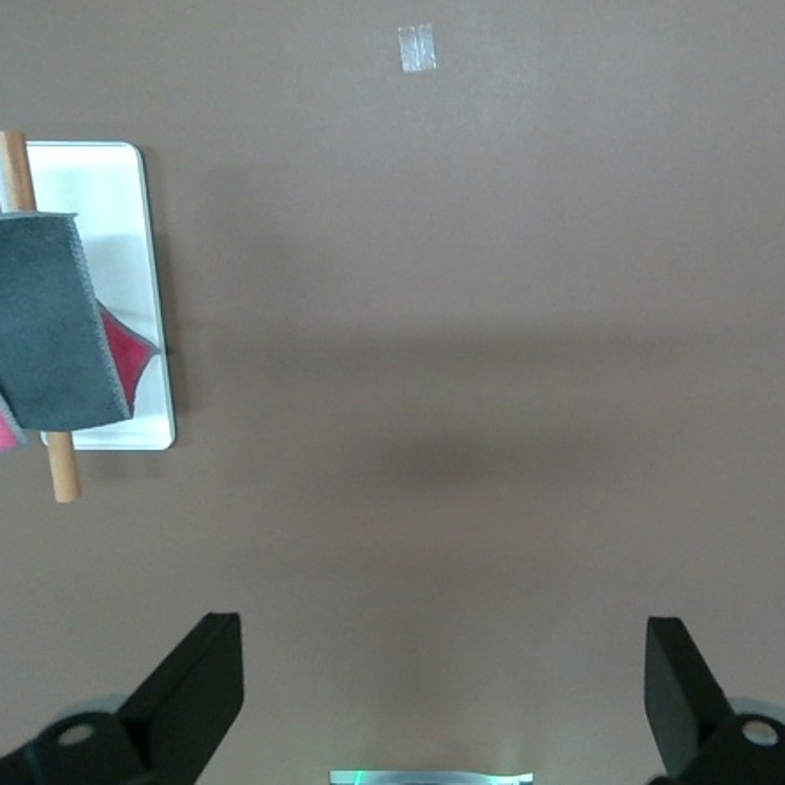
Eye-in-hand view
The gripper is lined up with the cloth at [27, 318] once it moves 10 inches to the left and 3 inches up.
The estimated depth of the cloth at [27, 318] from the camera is 16 inches.
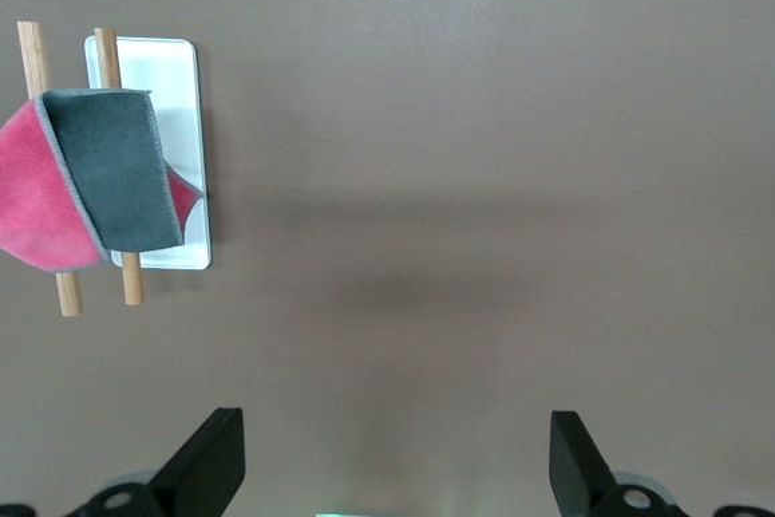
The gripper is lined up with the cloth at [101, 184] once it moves 10 inches to the left and 3 inches up.
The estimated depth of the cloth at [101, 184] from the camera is 16 inches.
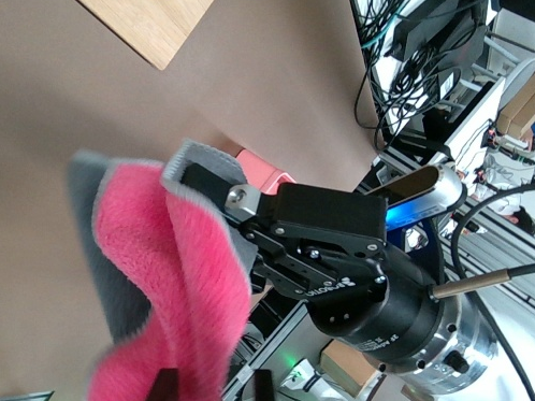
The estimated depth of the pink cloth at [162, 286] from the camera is 7 inches.
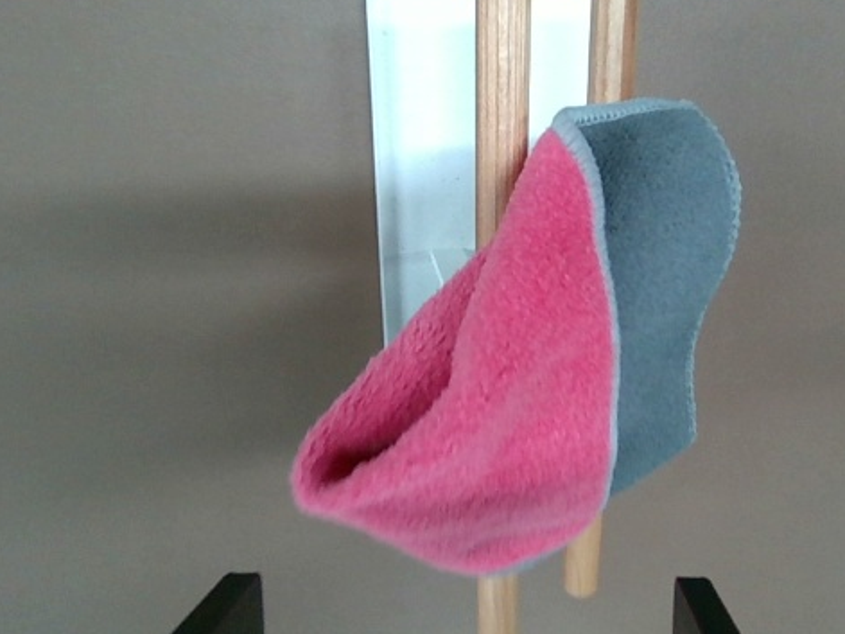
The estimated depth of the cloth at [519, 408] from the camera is 7 inches.
